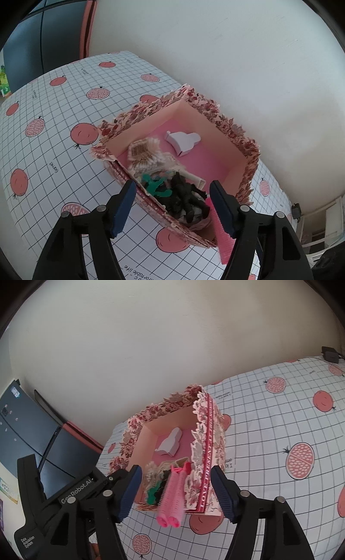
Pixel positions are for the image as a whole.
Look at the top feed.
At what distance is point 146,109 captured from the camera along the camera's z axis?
211 millimetres

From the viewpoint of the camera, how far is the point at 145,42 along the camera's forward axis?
0.523 meters

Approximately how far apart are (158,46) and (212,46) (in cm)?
27.7

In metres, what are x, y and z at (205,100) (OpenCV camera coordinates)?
(0.075, -0.105, 0.274)

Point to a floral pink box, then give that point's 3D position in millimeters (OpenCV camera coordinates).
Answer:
(246,155), at (176, 17, 279)

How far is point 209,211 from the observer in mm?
161

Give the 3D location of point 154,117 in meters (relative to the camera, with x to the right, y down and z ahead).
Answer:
(-0.036, -0.062, 0.261)

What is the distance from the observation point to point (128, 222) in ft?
0.647

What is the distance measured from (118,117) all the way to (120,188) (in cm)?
13.3

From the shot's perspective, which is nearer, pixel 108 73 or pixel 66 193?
pixel 66 193

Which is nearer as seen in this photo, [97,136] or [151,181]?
[151,181]

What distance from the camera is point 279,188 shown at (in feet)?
1.304

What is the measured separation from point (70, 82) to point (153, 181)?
42.8 cm

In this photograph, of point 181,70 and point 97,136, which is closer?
point 97,136

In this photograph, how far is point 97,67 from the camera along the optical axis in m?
0.388

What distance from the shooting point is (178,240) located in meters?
0.206

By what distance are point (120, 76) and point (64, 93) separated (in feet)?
0.684

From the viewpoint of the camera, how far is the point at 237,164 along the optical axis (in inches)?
12.03
